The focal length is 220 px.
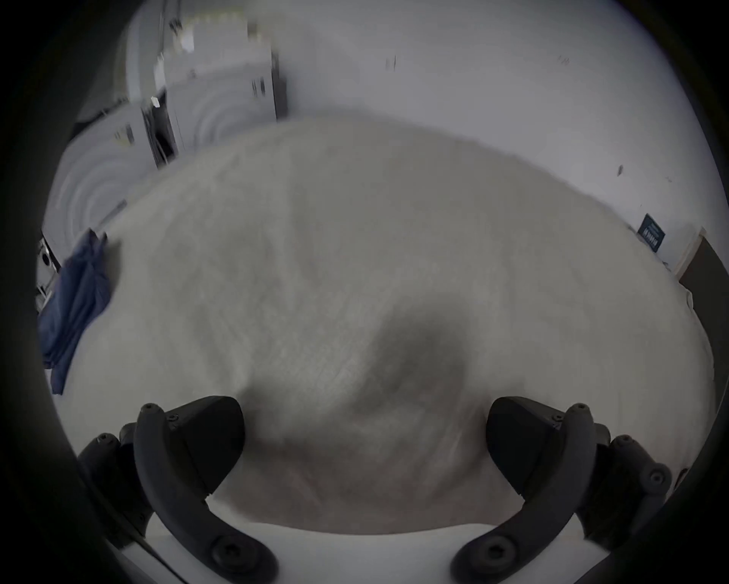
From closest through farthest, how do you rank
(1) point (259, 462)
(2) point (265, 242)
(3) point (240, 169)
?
1. (1) point (259, 462)
2. (2) point (265, 242)
3. (3) point (240, 169)

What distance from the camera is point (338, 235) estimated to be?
16.3 centimetres

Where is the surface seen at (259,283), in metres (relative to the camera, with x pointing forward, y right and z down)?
(0.127, -0.068, -0.006)

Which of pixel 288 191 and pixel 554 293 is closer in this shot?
pixel 554 293

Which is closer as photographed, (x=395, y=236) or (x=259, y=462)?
(x=259, y=462)

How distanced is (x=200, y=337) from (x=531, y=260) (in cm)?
24.9

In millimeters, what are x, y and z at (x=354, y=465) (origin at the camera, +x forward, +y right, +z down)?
(63, -4, 64)

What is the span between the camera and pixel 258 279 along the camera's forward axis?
0.130 meters

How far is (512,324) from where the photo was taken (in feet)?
0.345

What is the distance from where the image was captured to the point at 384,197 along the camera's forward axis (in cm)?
21.8

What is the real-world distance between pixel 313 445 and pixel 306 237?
14.1 centimetres

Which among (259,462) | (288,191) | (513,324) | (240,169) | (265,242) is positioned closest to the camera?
(259,462)

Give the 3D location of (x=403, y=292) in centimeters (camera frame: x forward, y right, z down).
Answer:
(12.2, 2.2, 0.0)

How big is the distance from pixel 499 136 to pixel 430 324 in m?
0.847

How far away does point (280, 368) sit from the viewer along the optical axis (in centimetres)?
9.0

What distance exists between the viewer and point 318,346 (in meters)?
0.098

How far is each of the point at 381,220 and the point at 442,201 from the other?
9.0cm

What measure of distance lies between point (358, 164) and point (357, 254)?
0.262 meters

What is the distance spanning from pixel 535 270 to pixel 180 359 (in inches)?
9.97

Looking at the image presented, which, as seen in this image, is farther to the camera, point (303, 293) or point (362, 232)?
point (362, 232)

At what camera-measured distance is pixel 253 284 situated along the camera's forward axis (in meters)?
0.126

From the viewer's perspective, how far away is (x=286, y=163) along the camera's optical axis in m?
0.349

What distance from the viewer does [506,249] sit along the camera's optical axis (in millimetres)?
156
